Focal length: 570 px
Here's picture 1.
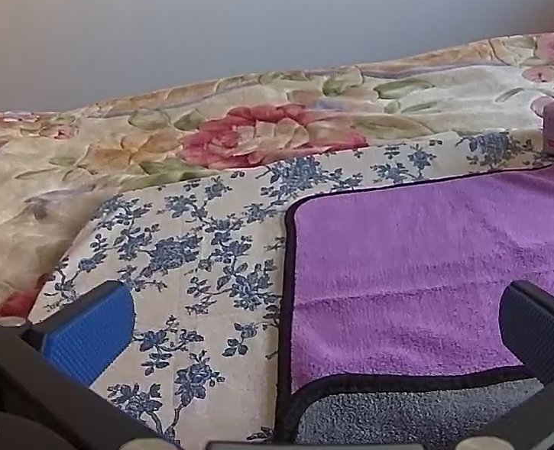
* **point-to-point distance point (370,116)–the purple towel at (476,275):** 19 inches
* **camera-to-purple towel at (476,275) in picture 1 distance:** 15 inches
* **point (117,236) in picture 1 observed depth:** 22 inches
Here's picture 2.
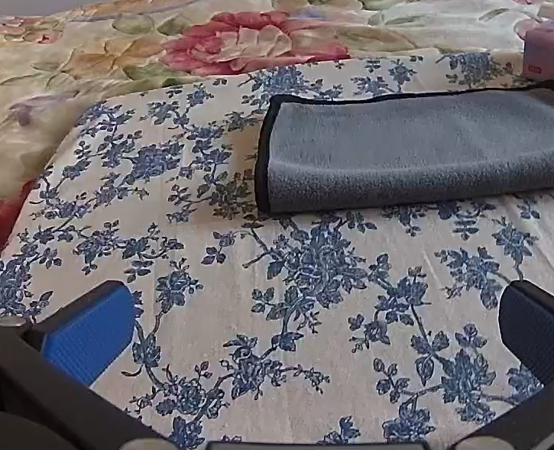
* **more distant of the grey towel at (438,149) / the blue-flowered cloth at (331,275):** the grey towel
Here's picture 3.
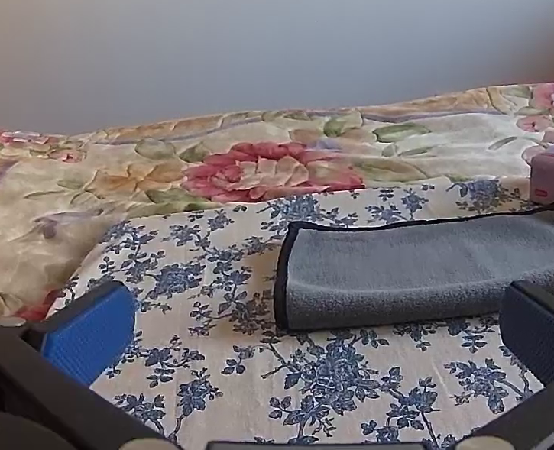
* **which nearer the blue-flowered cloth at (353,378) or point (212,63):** the blue-flowered cloth at (353,378)
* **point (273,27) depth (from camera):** 69 inches
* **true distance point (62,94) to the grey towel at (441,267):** 66 inches
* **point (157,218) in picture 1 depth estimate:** 23 inches
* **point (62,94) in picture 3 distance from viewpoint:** 72 inches
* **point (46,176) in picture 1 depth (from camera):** 30 inches
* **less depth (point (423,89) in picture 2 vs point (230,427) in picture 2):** point (230,427) in picture 2
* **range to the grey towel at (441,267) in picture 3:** 19 inches
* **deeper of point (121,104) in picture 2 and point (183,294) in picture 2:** point (121,104) in picture 2
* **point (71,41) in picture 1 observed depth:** 68 inches
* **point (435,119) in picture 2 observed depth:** 20 inches
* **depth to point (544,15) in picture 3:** 67 inches
